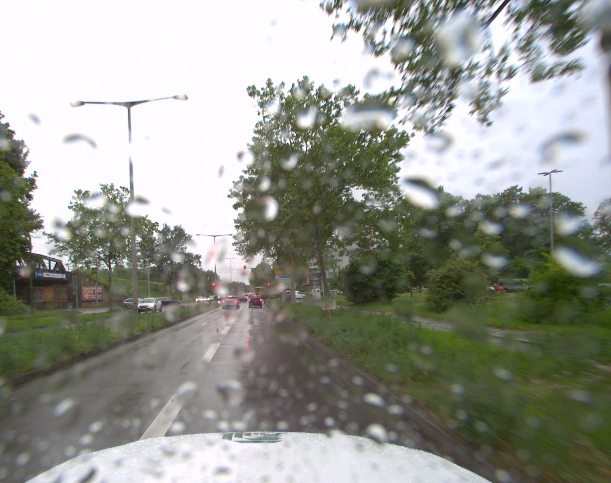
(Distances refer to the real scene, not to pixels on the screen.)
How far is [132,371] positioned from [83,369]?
1.18 metres

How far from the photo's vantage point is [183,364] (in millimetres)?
7469

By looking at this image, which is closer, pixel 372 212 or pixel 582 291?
pixel 582 291

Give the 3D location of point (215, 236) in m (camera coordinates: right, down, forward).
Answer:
(-13.36, -0.72, 52.41)

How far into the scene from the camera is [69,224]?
35.0 meters

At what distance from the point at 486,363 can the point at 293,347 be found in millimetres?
38156

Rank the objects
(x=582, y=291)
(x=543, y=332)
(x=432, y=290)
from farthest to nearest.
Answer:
(x=432, y=290) > (x=582, y=291) > (x=543, y=332)

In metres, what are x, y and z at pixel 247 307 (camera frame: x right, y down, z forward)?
(-7.25, 7.99, 43.63)

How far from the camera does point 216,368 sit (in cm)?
710

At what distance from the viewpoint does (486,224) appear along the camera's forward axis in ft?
110

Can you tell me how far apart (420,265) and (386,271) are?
1634 cm

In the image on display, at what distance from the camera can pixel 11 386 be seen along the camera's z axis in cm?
522

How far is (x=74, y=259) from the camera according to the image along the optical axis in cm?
3061

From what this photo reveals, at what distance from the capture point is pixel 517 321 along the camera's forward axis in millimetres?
14990

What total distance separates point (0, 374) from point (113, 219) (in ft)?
101

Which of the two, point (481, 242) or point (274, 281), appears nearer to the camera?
point (481, 242)

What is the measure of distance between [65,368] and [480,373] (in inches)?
309

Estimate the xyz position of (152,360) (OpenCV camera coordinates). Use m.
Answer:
(-3.62, 2.75, 7.86)

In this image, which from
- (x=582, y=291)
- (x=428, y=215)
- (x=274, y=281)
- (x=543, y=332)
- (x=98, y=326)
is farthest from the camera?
(x=428, y=215)

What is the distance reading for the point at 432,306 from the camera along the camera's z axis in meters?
24.2

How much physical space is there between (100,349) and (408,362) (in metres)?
7.82

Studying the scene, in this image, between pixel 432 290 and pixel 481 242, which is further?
pixel 481 242

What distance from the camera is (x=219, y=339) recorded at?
39.1 feet
